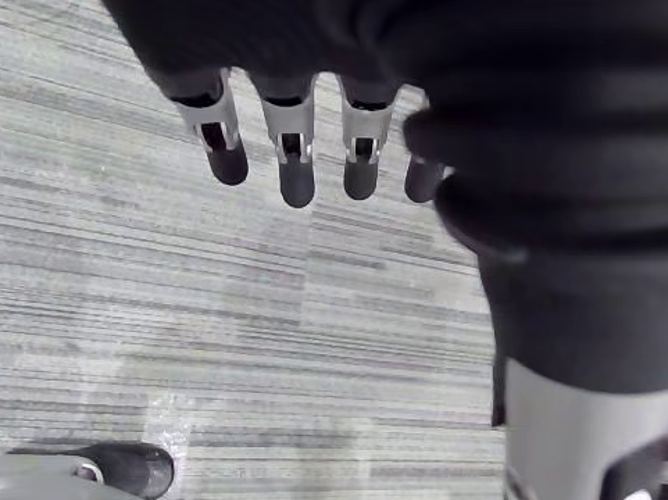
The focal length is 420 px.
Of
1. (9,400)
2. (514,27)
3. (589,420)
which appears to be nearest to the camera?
(514,27)

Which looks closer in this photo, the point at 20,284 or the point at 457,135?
the point at 457,135

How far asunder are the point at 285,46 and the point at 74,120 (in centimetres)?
59.5

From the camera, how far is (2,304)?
499 mm

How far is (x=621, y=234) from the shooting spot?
0.190ft

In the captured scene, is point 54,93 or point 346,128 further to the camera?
point 54,93

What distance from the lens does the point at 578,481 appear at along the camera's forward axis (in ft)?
0.282

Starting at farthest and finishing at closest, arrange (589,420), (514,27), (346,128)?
(346,128) → (589,420) → (514,27)

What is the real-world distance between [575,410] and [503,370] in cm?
1.4

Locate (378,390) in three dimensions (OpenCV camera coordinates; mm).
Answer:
(68, 215, 639)

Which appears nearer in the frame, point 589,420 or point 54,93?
point 589,420

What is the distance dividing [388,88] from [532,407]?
0.293 ft

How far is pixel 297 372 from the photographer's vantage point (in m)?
0.603

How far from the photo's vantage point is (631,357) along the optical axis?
68 millimetres

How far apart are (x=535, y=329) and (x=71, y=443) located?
1.902ft

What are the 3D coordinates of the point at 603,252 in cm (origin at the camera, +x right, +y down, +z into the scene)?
(3.8, 0.0, 5.9)

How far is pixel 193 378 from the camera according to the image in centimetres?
55.5

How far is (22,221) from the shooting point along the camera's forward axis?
1.711ft

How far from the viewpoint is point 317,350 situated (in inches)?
24.36

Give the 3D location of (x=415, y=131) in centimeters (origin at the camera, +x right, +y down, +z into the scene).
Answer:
(1.5, -2.2, 7.8)

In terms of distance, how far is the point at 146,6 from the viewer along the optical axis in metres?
0.080

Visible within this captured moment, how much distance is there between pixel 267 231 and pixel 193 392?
23.9 centimetres
